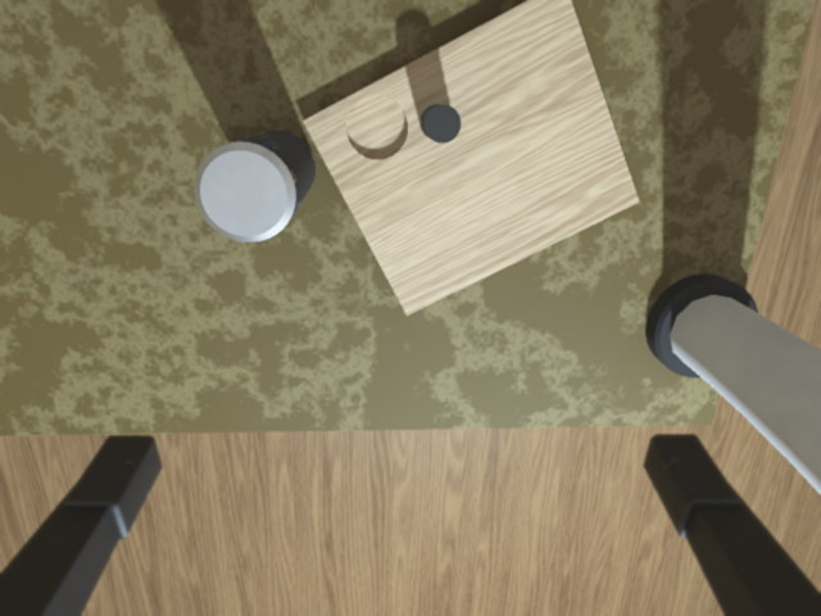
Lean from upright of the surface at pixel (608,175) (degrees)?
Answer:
Roughly 90°.
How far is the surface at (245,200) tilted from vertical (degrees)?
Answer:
Roughly 90°.
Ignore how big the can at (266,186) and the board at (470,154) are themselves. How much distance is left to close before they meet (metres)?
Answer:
Roughly 0.005 m.
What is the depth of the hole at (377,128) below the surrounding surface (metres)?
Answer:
Roughly 0.006 m.
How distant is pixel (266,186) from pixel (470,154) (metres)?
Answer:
Roughly 0.179 m.
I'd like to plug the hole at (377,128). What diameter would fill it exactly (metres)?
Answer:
Roughly 0.045 m.
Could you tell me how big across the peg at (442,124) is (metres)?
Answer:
Roughly 0.025 m.
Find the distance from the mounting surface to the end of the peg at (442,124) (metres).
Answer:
Roughly 0.035 m.
